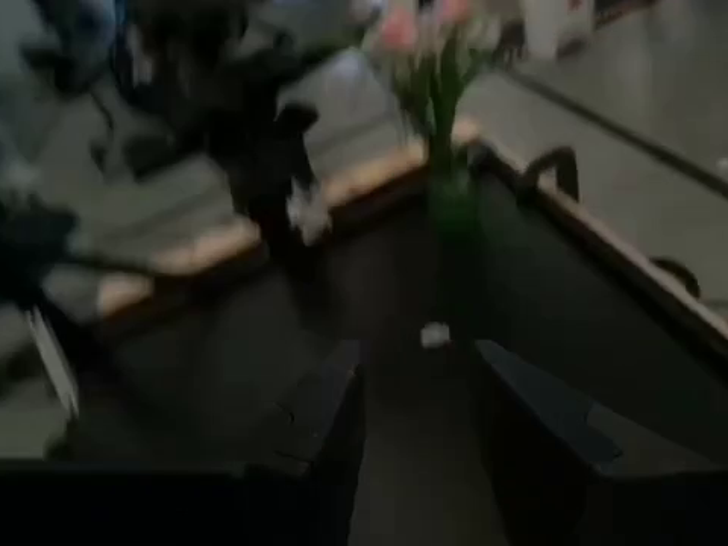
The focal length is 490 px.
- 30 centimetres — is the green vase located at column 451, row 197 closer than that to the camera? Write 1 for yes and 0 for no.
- 0
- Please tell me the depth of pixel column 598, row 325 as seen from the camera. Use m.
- 0.547 metres.
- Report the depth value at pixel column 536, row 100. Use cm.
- 264.0 centimetres.
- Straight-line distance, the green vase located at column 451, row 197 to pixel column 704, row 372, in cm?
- 36.3 centimetres.
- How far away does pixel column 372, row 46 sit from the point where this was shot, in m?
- 0.531 metres.
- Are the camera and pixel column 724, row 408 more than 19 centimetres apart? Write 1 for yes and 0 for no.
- 1
